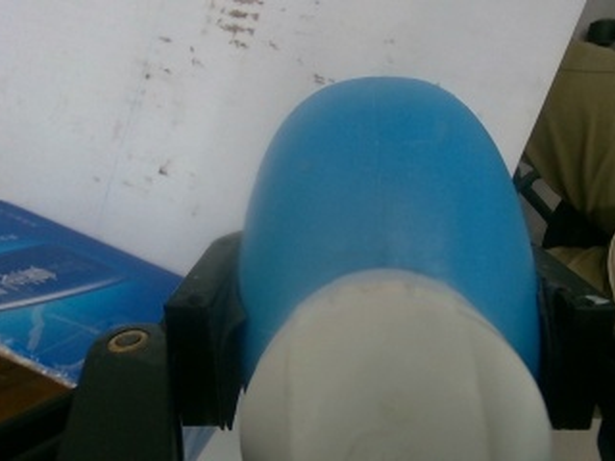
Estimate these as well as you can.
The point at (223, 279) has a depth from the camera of 0.087 m.
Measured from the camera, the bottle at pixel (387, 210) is 0.078 m away.
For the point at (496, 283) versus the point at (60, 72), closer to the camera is the point at (496, 283).
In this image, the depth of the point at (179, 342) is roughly 0.076 m.
